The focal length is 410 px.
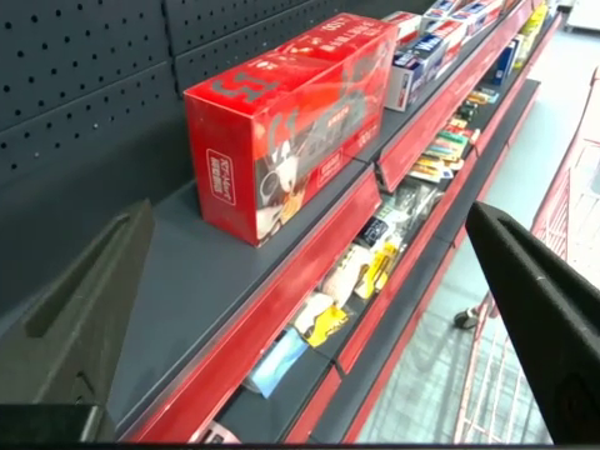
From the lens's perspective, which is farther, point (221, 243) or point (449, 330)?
point (449, 330)

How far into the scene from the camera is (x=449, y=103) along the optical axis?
625 mm

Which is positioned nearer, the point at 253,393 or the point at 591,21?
the point at 253,393

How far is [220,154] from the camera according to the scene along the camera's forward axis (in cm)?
31.5

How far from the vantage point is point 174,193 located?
16.34 inches

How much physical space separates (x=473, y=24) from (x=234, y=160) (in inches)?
24.80

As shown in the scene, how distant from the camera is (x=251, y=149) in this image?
292 millimetres

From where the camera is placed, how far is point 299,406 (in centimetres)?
69.7

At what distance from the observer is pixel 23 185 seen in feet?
1.421

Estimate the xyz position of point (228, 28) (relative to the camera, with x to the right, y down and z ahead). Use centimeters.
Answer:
(-11.6, -31.7, 66.5)

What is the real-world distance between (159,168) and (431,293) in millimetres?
1113

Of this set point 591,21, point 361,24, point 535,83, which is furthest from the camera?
point 591,21

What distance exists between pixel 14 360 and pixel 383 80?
0.447 metres

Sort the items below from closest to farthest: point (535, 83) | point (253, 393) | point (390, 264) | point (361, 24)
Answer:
point (361, 24), point (253, 393), point (390, 264), point (535, 83)

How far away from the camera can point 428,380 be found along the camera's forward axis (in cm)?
127.8

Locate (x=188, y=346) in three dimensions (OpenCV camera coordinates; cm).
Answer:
(-8.1, 8.8, 29.3)

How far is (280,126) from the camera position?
1.001 ft

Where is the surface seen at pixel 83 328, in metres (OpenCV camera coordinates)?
(-0.044, 0.021, 0.082)

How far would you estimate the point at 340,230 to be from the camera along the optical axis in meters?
0.408

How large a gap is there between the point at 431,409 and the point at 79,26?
4.107ft

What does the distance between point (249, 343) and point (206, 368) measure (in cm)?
4.2

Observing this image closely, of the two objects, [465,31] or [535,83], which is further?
[535,83]

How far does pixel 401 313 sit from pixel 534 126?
1670 millimetres
